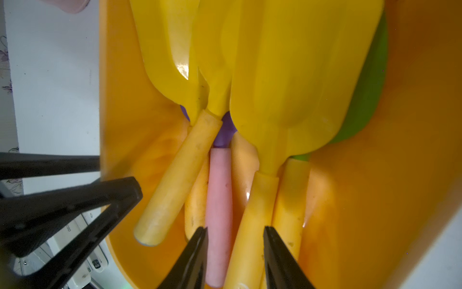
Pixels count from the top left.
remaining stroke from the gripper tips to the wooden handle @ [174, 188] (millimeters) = 18
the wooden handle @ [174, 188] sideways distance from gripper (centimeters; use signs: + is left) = 3.7
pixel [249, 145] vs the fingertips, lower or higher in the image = higher
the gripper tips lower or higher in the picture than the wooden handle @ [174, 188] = lower
